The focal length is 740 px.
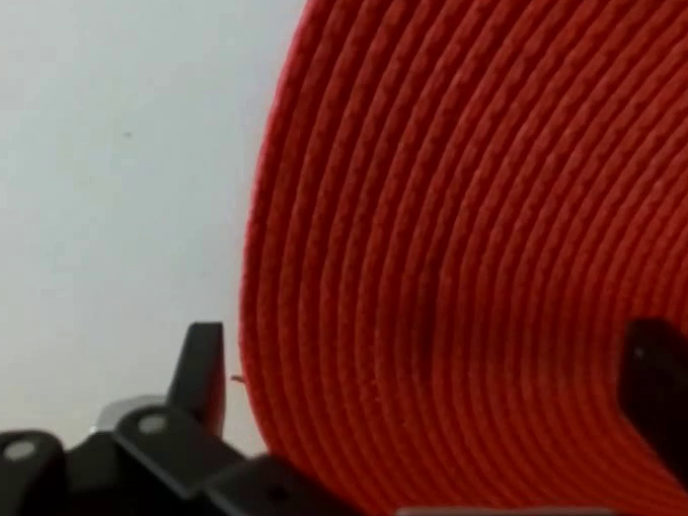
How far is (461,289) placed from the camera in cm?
17.6

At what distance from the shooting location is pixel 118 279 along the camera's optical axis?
0.16 metres

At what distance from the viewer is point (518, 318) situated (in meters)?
0.18

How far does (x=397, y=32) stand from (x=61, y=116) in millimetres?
66

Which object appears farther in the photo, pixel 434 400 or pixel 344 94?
pixel 434 400

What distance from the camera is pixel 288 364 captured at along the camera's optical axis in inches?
7.08

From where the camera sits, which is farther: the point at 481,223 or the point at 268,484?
the point at 481,223

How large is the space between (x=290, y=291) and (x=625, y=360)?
74mm

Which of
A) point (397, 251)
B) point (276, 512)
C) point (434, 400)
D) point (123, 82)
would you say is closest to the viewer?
point (276, 512)

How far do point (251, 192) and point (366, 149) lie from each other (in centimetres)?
2.5

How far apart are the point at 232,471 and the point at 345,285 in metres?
0.08

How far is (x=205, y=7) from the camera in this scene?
13.2 centimetres

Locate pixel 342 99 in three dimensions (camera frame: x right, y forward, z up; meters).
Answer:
(0.000, 0.144, 0.031)

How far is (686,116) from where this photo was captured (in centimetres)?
16.1

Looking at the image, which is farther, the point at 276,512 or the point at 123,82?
the point at 123,82

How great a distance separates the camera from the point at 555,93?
0.15 metres

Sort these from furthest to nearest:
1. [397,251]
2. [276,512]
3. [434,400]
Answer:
[434,400], [397,251], [276,512]

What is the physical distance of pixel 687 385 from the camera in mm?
139

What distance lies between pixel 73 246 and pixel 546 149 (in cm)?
10.2

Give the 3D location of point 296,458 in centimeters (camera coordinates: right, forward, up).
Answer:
(-1.3, 20.0, -5.4)

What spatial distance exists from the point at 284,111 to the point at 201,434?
0.210 feet

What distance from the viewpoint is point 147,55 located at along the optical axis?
0.444 ft

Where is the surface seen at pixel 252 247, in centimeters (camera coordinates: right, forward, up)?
(-2.0, 15.9, 0.2)
